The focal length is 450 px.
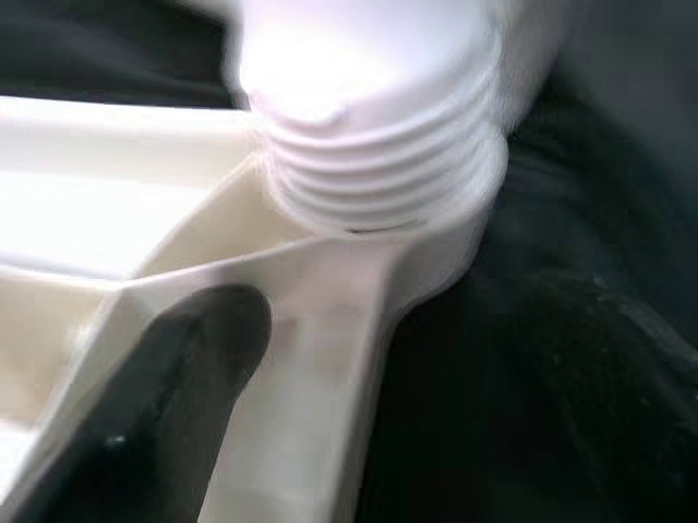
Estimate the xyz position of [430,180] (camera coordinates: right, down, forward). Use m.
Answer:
(0.015, -0.015, 0.087)

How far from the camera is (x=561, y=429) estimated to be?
0.274ft

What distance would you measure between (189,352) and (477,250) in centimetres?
6.7

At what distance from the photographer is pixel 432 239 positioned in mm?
96

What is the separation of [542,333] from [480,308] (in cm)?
1.7

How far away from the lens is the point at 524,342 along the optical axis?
8.8 centimetres

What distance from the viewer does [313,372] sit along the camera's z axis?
0.095m

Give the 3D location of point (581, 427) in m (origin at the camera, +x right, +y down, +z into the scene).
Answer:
(0.039, 0.029, 0.074)

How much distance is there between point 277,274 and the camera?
10.0 cm

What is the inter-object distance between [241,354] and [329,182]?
36mm

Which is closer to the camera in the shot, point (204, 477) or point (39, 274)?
point (204, 477)

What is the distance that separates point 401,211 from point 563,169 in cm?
5.4

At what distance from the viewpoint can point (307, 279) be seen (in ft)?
0.328

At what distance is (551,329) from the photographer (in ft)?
0.270

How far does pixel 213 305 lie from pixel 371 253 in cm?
3.6

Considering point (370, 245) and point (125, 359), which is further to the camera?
point (370, 245)

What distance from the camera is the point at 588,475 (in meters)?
0.079

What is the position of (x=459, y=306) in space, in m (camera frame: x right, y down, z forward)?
(0.024, 0.011, 0.099)

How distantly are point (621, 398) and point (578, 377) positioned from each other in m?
0.010

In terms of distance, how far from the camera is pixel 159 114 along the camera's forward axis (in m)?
0.123

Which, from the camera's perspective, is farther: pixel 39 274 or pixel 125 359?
pixel 39 274
